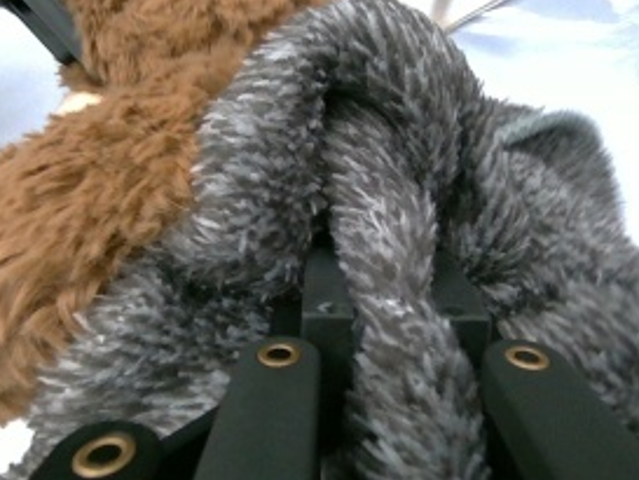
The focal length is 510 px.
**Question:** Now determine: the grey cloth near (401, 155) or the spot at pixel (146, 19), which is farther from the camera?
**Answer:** The spot at pixel (146, 19), I'd say.

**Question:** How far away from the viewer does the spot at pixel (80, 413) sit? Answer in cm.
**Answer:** I'd estimate 9 cm.

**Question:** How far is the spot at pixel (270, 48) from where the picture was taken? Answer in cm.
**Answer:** Approximately 9 cm.

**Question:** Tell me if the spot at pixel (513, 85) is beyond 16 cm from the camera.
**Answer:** Yes.

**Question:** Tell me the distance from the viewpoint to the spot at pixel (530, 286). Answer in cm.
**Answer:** I'd say 10 cm.

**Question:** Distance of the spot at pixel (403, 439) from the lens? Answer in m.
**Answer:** It's roughly 0.07 m from the lens.

